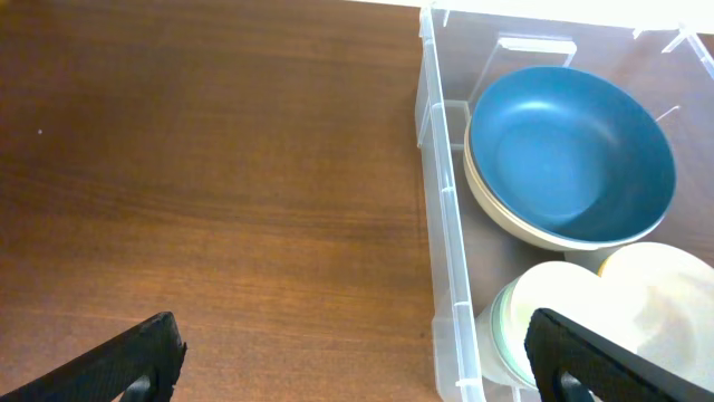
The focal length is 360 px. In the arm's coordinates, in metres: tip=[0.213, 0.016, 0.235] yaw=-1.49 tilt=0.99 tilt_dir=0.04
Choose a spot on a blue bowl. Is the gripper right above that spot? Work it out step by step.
Blue bowl: pixel (573, 161)
Where the gripper would land: (340, 387)
Error right in the picture ≈ 0.255 m
Error up in the picture ≈ 0.226 m
Picture right, in the arm's axes = (cos(yaw), sin(yaw)) = (cos(-1.49), sin(-1.49)) = (0.081, -0.997)
Picture up, in the arm's axes = (-sin(yaw), cos(yaw)) = (0.997, 0.081)
Move = error right × picture right + error up × picture up = 0.255 × (0.081, -0.997) + 0.226 × (0.997, 0.081) = (0.246, -0.236) m
New position = tip + move = (0.213, 0.016) + (0.246, -0.236) = (0.459, -0.220) m
Distance to move = √(0.246² + (-0.236)²) = 0.341 m
Lined up (within 0.02 m)? 0.341 ≥ 0.02, so no
